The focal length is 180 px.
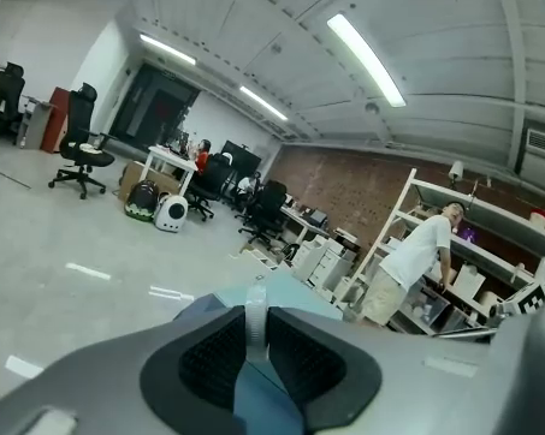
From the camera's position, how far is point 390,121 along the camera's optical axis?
2.530m

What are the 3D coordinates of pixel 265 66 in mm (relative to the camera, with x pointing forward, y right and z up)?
(2700, -74, 2686)

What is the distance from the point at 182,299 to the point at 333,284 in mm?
2074

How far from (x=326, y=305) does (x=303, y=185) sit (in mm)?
3937

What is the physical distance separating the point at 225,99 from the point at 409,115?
4.098 metres

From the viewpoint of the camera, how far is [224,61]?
295.3 centimetres

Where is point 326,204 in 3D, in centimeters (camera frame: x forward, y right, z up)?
(353.2, 106.5, 24.9)

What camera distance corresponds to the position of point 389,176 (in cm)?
274.3

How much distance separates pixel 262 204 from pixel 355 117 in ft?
7.639

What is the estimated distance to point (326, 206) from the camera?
11.544 ft

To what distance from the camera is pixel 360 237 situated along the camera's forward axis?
9.082 ft

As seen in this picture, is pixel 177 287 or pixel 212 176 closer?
pixel 177 287

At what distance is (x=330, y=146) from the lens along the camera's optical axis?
397.0 cm

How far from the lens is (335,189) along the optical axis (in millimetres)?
3521

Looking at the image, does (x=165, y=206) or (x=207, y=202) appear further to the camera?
(x=207, y=202)

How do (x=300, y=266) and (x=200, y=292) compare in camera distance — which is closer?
(x=200, y=292)

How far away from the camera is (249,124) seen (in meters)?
4.844

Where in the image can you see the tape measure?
(255, 322)
